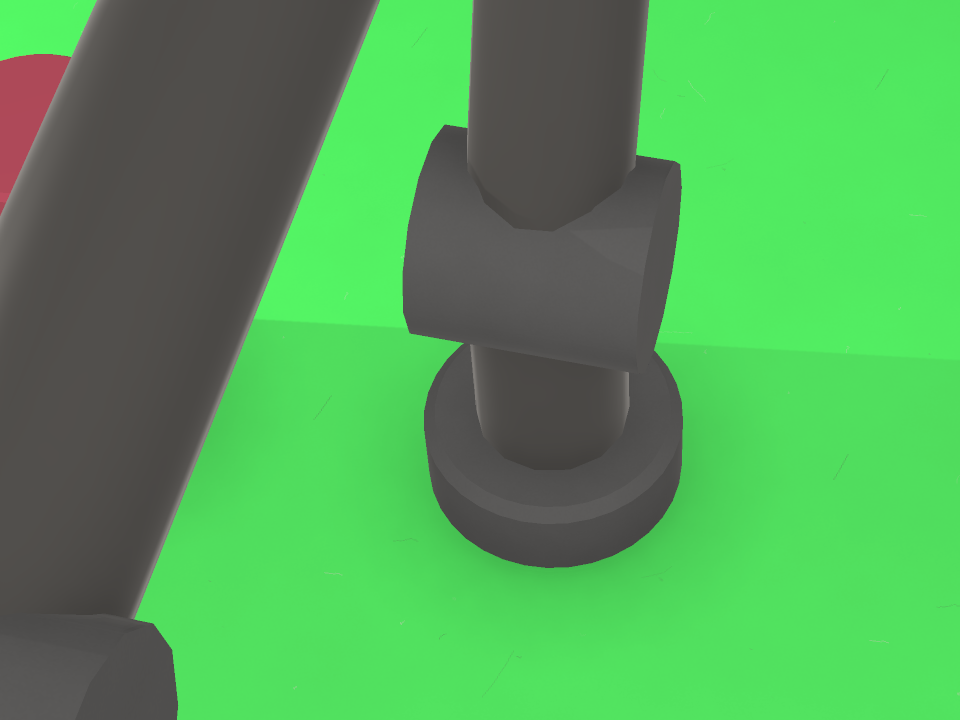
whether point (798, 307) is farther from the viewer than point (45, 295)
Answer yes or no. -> yes
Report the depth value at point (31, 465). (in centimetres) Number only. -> 41.7
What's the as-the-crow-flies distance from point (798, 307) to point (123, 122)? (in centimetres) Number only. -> 46.8
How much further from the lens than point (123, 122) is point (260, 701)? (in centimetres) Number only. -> 34.7
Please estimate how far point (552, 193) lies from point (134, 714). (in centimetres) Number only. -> 31.5
